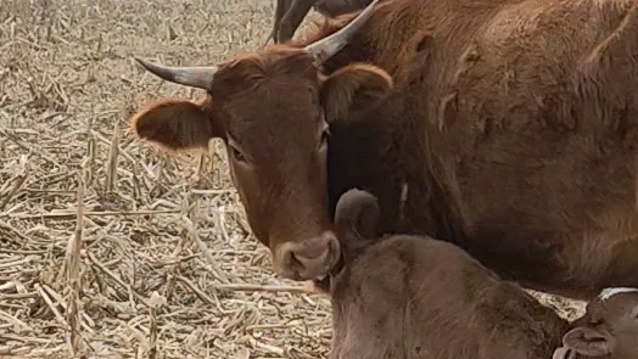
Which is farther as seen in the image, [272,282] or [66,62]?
[66,62]

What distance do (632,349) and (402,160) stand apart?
4.02 feet

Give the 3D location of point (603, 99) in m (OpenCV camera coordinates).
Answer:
(0.95, -0.27, 4.60)

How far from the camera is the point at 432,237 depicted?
5.33 meters

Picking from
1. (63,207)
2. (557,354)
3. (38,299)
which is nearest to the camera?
(557,354)

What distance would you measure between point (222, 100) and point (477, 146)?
3.39 ft

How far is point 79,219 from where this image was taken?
7362mm

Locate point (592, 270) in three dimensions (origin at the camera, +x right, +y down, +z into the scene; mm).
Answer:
(984, 331, 4948)

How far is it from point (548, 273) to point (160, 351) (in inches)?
89.0

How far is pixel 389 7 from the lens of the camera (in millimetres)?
5834

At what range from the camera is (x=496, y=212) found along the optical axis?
16.6 feet

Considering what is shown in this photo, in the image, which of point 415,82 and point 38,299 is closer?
point 415,82

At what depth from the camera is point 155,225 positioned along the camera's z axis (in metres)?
8.71

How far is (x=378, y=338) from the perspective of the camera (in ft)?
16.4

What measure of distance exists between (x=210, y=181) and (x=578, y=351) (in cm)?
543

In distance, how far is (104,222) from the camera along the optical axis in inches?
344

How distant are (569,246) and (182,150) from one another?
5.39 ft

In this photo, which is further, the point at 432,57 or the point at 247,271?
the point at 247,271

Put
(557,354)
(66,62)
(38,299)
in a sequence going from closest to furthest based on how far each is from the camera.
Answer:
(557,354) < (38,299) < (66,62)

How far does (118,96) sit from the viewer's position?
12.9 m

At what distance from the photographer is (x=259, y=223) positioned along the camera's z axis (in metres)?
5.41

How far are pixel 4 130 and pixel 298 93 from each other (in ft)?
19.4

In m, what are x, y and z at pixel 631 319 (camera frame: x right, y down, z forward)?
(1.08, 0.49, 4.74)
